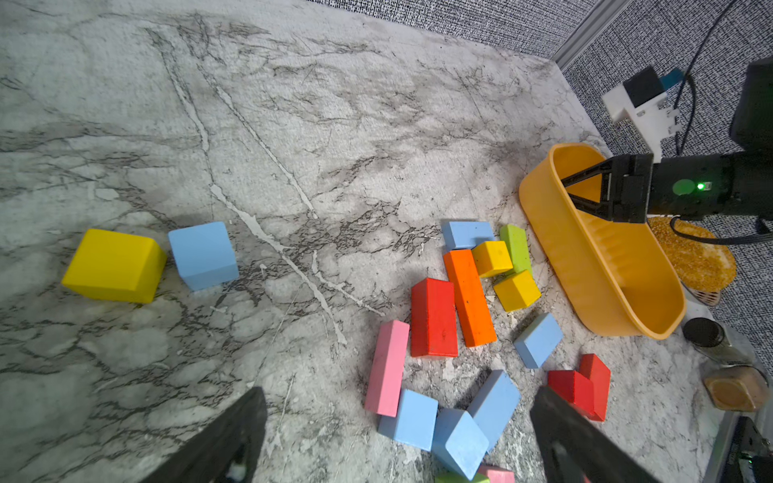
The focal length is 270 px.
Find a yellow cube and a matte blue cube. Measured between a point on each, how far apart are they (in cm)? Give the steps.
Yellow cube: at (489, 254), depth ≈ 27.0 cm
Matte blue cube: at (205, 257), depth ≈ 16.3 cm
Difference across the image ≈ 20.9 cm
Depth difference = 27.0 - 16.3 = 10.7 cm
Straight-line distance = sqrt(difference across the image^2 + depth difference^2) = sqrt(20.9^2 + 10.7^2) = 23.5 cm
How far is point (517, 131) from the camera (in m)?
0.440
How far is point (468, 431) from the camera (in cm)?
19.5
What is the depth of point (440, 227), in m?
0.292
